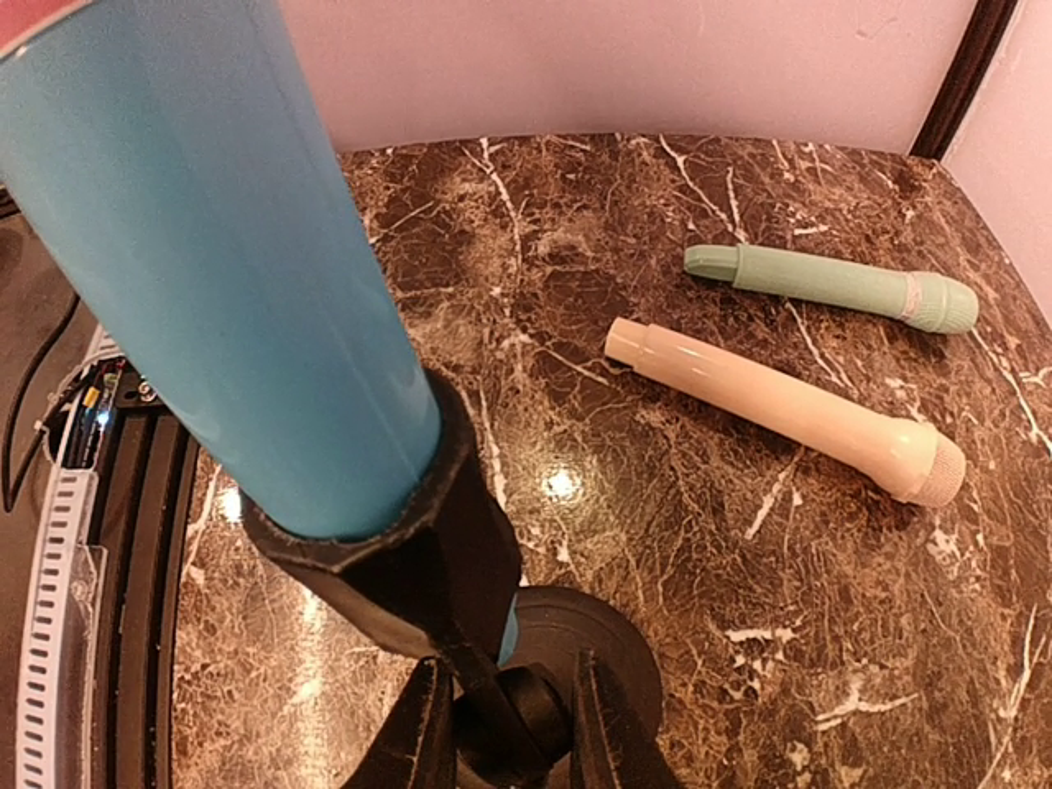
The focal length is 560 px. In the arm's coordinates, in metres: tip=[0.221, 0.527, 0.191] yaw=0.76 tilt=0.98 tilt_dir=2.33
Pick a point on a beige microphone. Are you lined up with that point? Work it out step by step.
Beige microphone: pixel (773, 408)
Where the gripper would land if it went straight down: (513, 693)
Gap right in the image ≈ 0.148 m
Gap up in the image ≈ 0.141 m
Image right, in the arm's axes = (cos(yaw), sin(yaw)) = (cos(0.76), sin(0.76)) = (0.725, 0.689)
Image up, in the arm's axes = (-sin(yaw), cos(yaw)) = (-0.689, 0.725)
Move = gap right · image right + gap up · image up = 0.148 · (0.725, 0.689) + 0.141 · (-0.689, 0.725) = (0.010, 0.204) m
Target = tip + move = (0.221, 0.527) + (0.010, 0.204) = (0.231, 0.731) m
Length of the move = √(0.010² + 0.204²) = 0.204 m
Lined up (within 0.02 m)? 0.204 ≥ 0.02, so no
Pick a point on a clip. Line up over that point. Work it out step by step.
Clip: pixel (411, 543)
Where the gripper would land if it went straight down: (513, 693)
Gap right in the image ≈ -0.014 m
Gap up in the image ≈ 0.017 m
Image right, in the arm's axes = (cos(yaw), sin(yaw)) = (cos(0.76), sin(0.76)) = (0.725, 0.689)
Image up, in the arm's axes = (-sin(yaw), cos(yaw)) = (-0.689, 0.725)
Move = gap right · image right + gap up · image up = -0.014 · (0.725, 0.689) + 0.017 · (-0.689, 0.725) = (-0.022, 0.003) m
Target = tip + move = (0.221, 0.527) + (-0.022, 0.003) = (0.199, 0.530) m
Length of the move = √((-0.022)² + 0.003²) = 0.022 m
Lined up before the move (within 0.02 m)? 0.022 ≥ 0.02, so no
